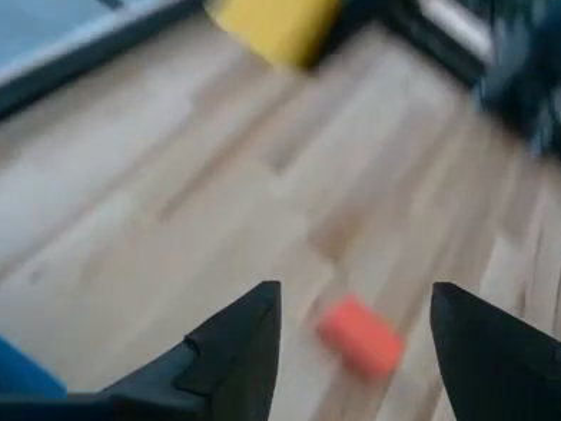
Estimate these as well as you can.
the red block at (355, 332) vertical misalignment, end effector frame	down by 6 inches
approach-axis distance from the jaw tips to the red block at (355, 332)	8 inches
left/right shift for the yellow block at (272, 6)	left by 1 inch
